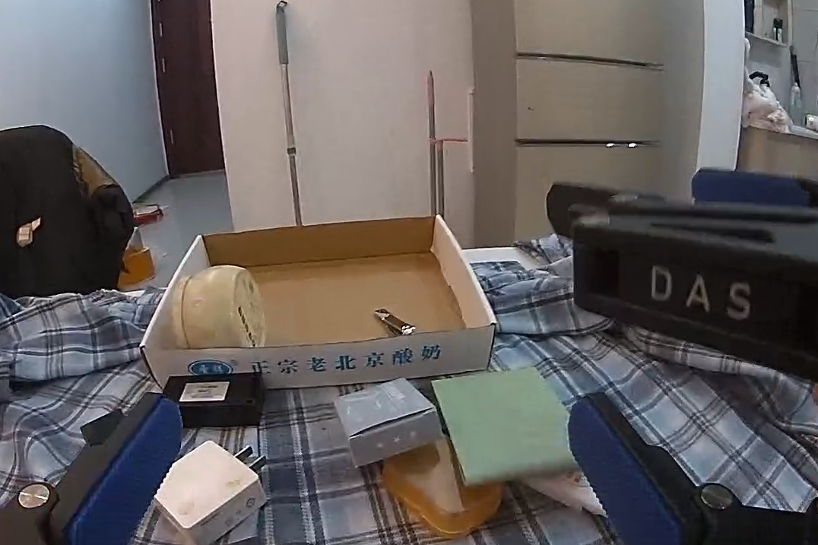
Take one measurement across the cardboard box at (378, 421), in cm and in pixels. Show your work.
Real span ≈ 4.6 cm
Endpoints: (345, 433), (433, 404)
Apparent span = √((433 − 345)² + (433 − 404)²) = 93 px
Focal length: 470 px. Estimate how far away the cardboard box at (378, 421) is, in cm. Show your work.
Depth = focal length × real span / apparent span = 470 × 4.6 / 93 = 23.2 cm
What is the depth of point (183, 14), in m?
3.601
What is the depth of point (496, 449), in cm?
21.3
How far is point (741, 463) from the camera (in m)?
0.198
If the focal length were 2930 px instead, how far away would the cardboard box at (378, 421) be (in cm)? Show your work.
Depth = focal length × real span / apparent span = 2930 × 4.6 / 93 = 144.9 cm
